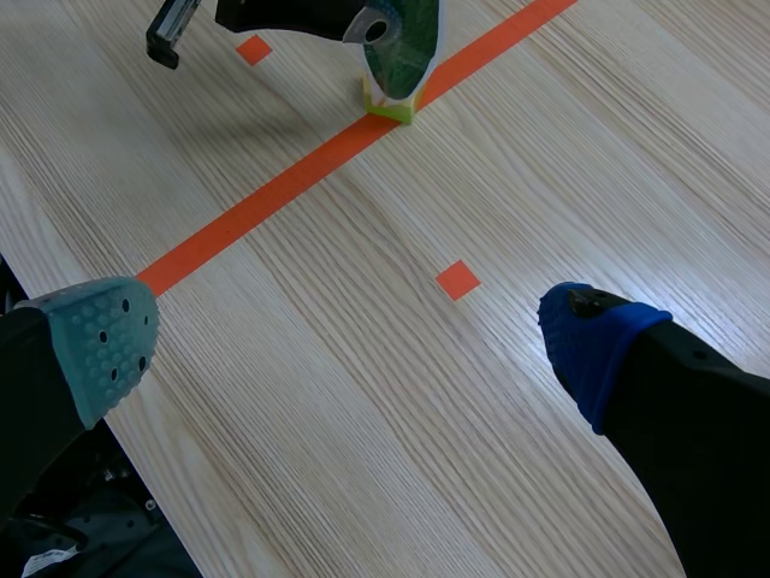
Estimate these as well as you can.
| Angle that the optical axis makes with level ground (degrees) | 75 |
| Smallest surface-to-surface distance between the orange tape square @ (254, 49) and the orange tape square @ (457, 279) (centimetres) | 19.9 |
